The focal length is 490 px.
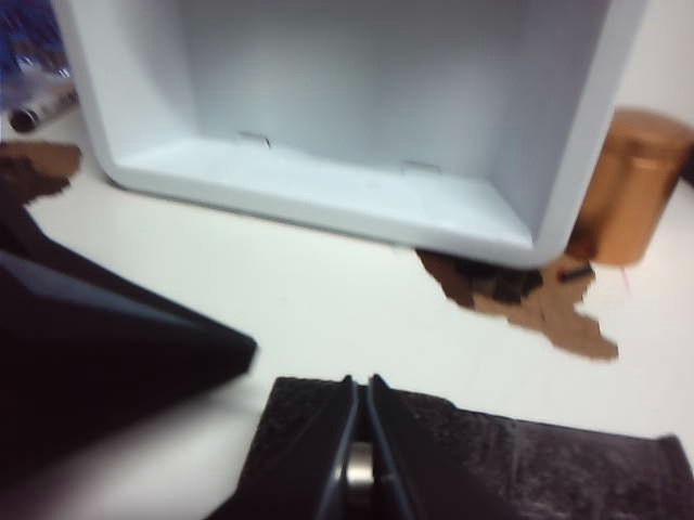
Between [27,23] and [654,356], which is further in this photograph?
[27,23]

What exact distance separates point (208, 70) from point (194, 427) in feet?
0.658

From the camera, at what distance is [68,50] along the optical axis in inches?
9.53

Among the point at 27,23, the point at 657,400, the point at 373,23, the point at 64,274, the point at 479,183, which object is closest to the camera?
the point at 64,274

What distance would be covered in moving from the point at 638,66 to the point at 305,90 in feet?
0.926

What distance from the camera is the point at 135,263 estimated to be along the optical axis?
0.760ft

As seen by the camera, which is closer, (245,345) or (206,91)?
(245,345)

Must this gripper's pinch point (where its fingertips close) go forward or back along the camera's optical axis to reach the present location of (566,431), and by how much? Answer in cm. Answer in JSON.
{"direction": "forward", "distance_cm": 2.3}

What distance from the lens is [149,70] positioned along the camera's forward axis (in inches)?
10.55

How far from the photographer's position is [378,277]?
9.06 inches

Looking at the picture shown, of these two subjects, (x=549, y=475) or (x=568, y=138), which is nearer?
(x=549, y=475)

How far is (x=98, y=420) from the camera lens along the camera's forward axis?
0.112 m

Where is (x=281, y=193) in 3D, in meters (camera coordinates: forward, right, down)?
(0.257, -0.038, -0.034)

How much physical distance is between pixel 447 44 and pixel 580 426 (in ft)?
0.573

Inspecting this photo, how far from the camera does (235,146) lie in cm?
29.7

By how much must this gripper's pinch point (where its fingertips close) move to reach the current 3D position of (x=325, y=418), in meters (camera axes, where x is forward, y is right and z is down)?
(-0.012, 0.004, -0.010)

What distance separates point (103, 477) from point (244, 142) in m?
0.203

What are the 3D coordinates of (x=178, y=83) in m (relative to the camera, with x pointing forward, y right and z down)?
(0.283, -0.100, -0.100)

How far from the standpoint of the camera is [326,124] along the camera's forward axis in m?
0.277

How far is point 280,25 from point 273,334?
6.20 inches

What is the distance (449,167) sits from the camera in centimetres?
27.3

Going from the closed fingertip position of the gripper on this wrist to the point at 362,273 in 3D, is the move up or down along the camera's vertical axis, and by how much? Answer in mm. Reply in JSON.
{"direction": "up", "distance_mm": 30}

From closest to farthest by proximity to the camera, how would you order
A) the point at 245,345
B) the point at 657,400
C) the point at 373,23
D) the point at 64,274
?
the point at 64,274, the point at 245,345, the point at 657,400, the point at 373,23

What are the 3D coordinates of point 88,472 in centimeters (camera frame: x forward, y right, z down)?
(14.9, -8.0, 6.4)

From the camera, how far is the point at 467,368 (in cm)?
18.9

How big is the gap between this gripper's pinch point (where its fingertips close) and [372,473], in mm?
26

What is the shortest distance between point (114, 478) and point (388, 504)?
4.59 inches
